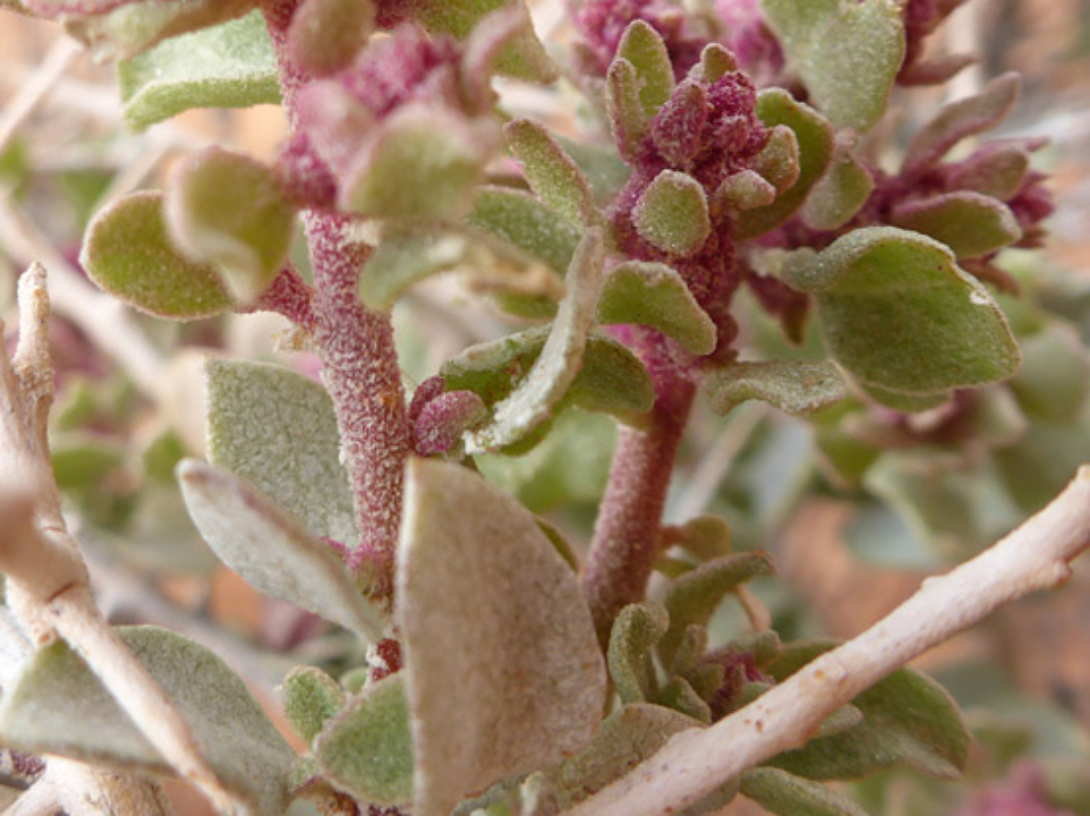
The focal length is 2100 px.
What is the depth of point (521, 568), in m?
0.086
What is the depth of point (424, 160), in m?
0.077
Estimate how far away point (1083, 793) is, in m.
0.181
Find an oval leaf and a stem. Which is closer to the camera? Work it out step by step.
Oval leaf: at (487, 639), depth ~ 8.5 cm
Stem: at (635, 507), depth ~ 10.8 cm
Depths: 8.5 < 10.8
Answer: oval leaf
